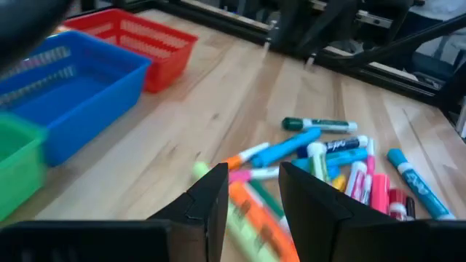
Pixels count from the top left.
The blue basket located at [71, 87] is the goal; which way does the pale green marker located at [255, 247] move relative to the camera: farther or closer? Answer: farther
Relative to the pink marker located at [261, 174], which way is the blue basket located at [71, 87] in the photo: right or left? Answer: left
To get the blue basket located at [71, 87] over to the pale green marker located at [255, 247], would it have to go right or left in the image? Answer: right
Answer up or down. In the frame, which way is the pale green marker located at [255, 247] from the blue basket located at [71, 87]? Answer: down
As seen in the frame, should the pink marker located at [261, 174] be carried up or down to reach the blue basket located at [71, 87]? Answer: up
